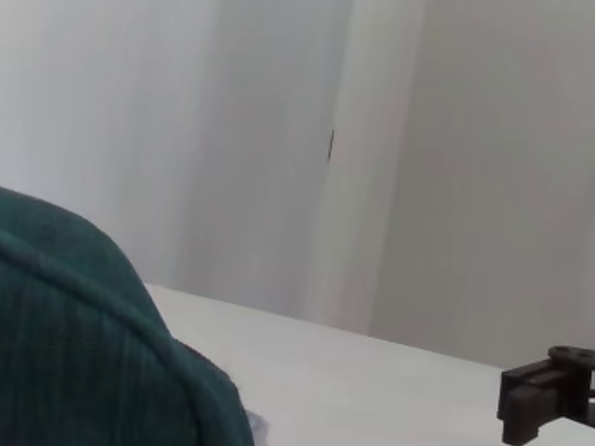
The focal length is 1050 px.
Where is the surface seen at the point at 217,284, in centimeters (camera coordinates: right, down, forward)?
(-8.7, 6.7, 114.6)

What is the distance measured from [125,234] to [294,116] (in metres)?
0.34

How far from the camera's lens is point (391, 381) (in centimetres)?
78.3

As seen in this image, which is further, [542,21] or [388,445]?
[542,21]

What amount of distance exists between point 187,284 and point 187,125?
17.4 centimetres

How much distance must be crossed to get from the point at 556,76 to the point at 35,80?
97.8cm

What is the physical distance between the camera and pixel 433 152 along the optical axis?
160.7 cm

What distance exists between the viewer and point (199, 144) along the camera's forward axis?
103.9 cm

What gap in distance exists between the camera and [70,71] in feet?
2.70

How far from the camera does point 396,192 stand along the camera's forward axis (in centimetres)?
162.6

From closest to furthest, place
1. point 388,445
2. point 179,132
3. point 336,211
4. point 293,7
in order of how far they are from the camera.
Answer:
point 388,445, point 179,132, point 293,7, point 336,211

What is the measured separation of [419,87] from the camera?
1608 millimetres

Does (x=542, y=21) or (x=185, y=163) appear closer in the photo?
(x=185, y=163)

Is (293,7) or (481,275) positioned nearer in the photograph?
(293,7)

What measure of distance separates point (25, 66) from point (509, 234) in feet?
3.21

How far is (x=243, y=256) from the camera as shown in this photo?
1189 mm

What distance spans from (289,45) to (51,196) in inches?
16.63

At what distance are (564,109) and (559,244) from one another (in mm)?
202

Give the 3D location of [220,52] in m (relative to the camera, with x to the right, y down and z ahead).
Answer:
(-0.076, -0.168, 1.036)

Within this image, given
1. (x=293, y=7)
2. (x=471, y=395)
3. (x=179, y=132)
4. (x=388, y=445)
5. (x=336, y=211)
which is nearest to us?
(x=388, y=445)

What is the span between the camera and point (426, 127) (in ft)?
5.28

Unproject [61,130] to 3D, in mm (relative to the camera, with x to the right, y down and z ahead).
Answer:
(-185, -73, 830)

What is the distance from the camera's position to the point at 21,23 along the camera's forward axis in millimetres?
757
